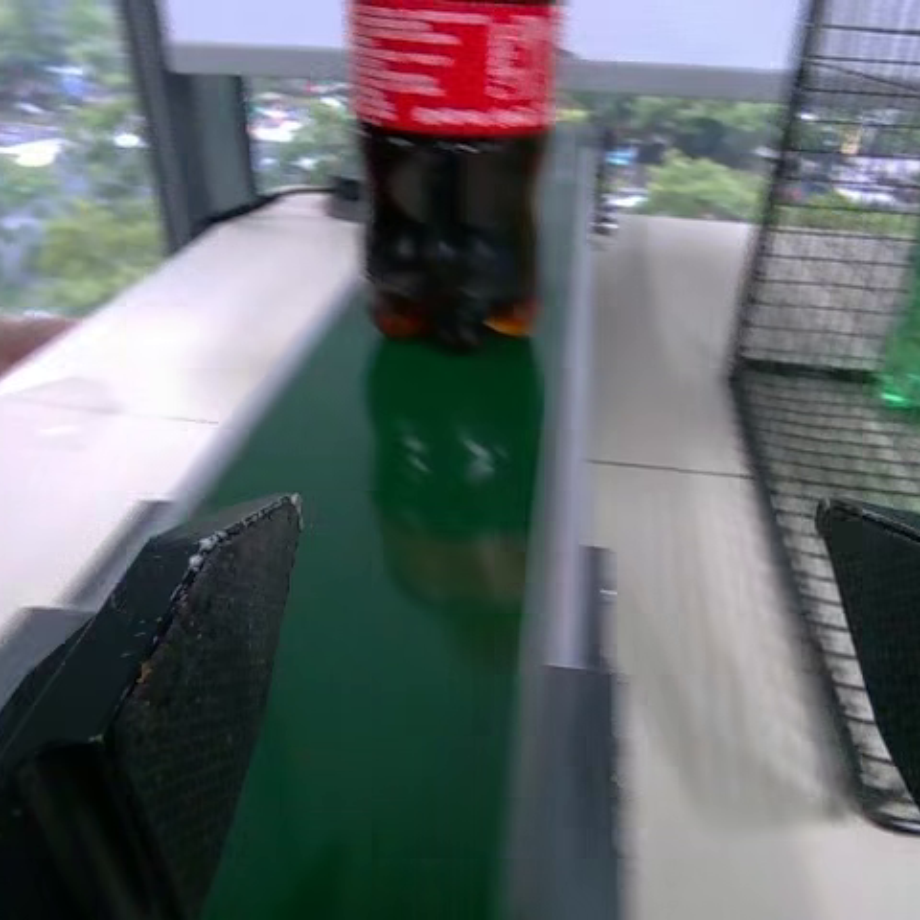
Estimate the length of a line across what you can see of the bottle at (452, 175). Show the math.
Real size ≈ 5.2 cm
Edge pixels: (368, 175), (537, 175)
Size in the image = 537 - 368 = 169 px
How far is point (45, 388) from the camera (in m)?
0.374
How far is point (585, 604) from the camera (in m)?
0.152
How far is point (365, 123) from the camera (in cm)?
22.9
